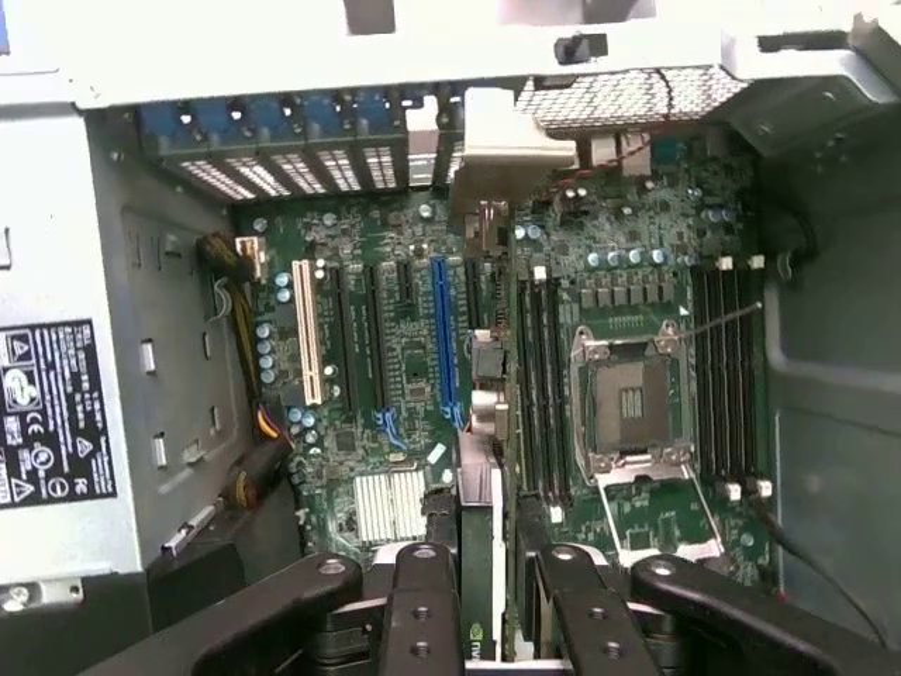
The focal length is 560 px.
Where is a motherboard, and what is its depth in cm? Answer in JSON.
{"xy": [627, 288], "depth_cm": 34.5}
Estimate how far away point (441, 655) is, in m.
0.072
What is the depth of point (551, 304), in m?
0.342
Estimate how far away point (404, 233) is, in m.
0.339
